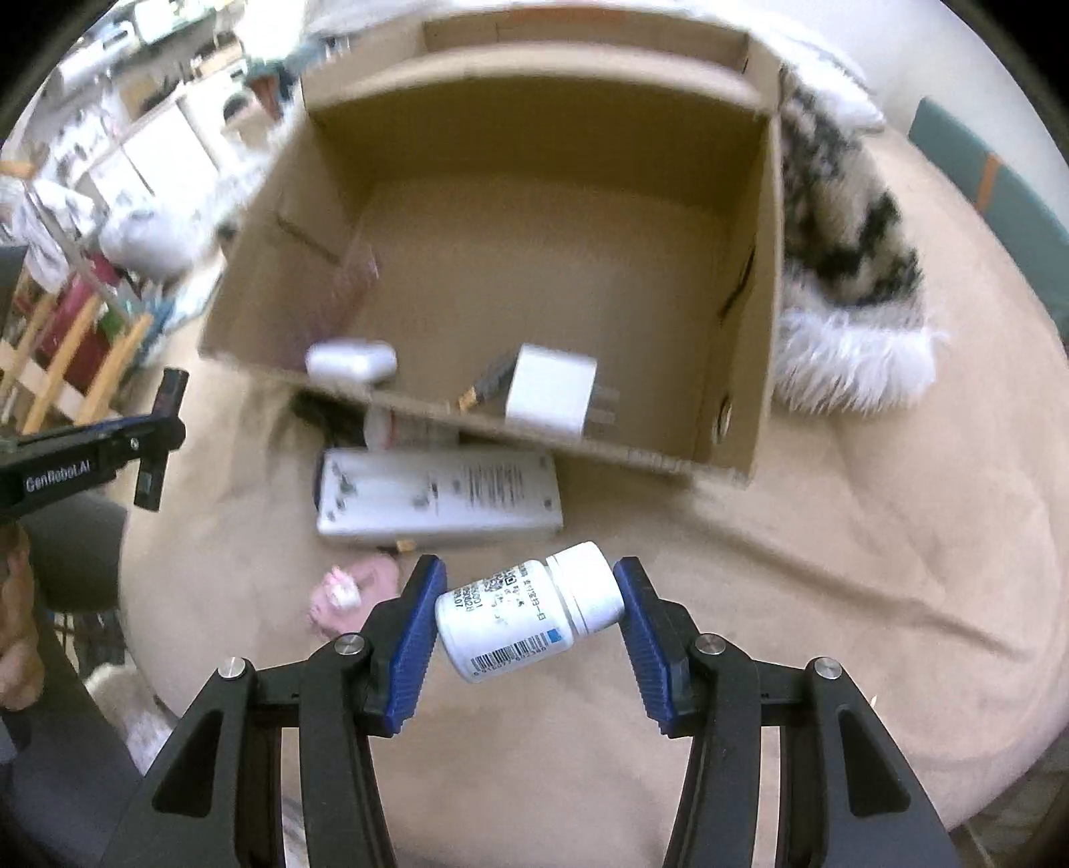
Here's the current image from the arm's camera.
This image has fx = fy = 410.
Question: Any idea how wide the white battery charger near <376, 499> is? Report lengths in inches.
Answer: 1.8

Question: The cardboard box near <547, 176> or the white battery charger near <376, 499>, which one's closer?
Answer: white battery charger

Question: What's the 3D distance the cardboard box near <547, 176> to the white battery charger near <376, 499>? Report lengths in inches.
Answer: 9.5

